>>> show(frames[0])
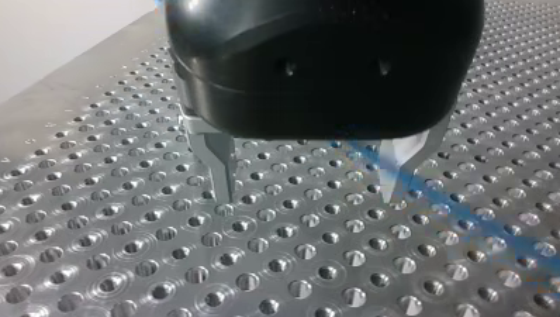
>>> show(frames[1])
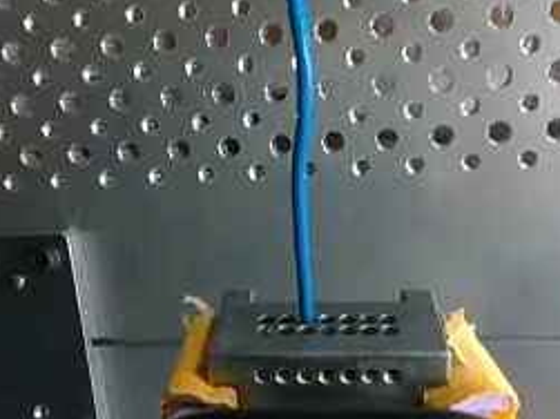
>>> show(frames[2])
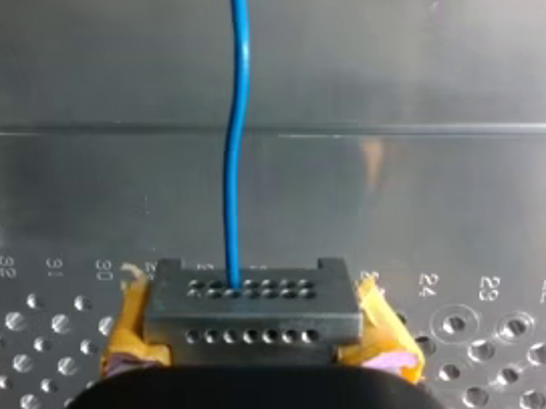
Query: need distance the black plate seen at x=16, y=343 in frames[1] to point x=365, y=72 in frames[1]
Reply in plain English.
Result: The straight-line distance between the black plate seen at x=16, y=343 in frames[1] and point x=365, y=72 in frames[1] is 0.183 meters.
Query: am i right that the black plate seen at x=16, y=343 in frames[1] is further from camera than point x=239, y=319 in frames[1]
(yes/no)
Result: Yes.
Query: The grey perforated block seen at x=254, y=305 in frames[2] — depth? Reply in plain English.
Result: The grey perforated block seen at x=254, y=305 in frames[2] appears at a camera distance of 0.115 meters.
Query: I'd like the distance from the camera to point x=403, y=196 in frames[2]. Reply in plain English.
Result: Looking through the camera, point x=403, y=196 in frames[2] is about 0.205 meters away.
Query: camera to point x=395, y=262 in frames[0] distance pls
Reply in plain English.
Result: The photo places point x=395, y=262 in frames[0] at a depth of 0.173 meters.
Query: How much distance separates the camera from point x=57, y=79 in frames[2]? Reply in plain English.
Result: Point x=57, y=79 in frames[2] lies at roughly 0.206 meters from the camera.
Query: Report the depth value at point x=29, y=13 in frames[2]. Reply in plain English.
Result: Measured from the camera, point x=29, y=13 in frames[2] is 0.199 meters away.
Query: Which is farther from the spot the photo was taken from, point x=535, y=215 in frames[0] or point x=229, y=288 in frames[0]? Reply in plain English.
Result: Of point x=535, y=215 in frames[0] and point x=229, y=288 in frames[0], the camera is farther from point x=535, y=215 in frames[0].
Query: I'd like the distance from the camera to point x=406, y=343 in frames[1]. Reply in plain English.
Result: The depth of point x=406, y=343 in frames[1] is 0.112 meters.
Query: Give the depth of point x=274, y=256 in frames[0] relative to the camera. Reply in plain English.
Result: Point x=274, y=256 in frames[0] is at a depth of 0.174 meters.
